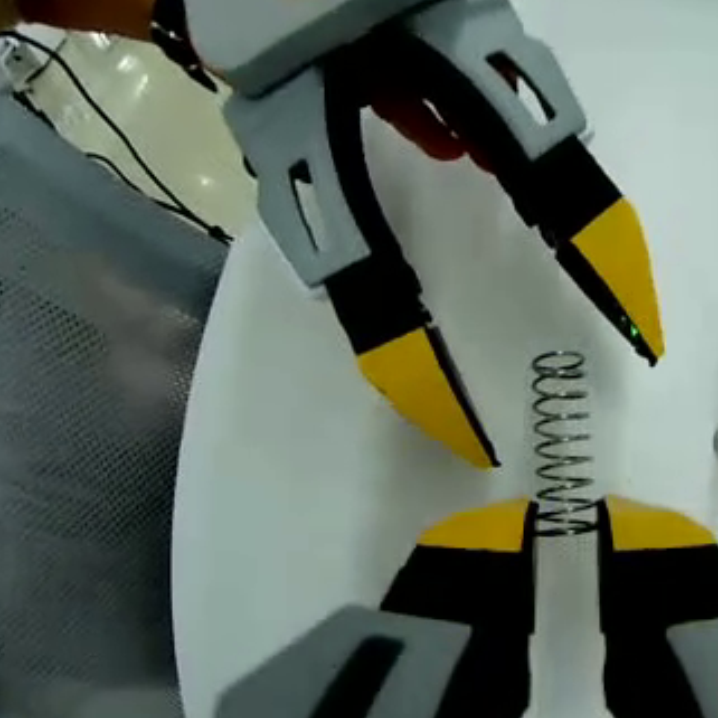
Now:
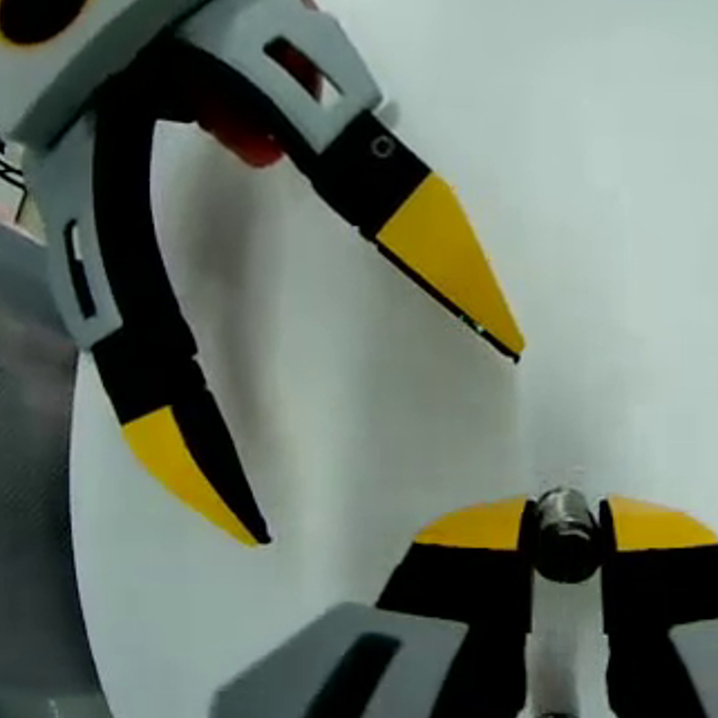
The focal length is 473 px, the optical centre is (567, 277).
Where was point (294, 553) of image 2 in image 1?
[473, 490]
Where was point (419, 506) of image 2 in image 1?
[601, 433]
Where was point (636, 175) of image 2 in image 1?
out of view
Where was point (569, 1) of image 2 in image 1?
[678, 39]
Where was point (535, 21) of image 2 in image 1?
[655, 54]
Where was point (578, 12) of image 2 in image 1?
[687, 49]
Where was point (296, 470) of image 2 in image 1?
[482, 411]
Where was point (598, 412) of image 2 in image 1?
out of view
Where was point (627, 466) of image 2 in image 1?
out of view
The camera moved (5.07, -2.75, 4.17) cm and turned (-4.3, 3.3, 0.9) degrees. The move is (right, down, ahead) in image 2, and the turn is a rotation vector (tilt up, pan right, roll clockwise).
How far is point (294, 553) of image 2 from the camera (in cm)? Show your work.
In image 1: (473, 490)
Lens distortion: too large to triangulate
Depth ≈ 12.2 cm
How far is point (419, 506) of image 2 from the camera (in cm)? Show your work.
In image 1: (601, 433)
Lens distortion: too large to triangulate
Depth ≈ 13.3 cm
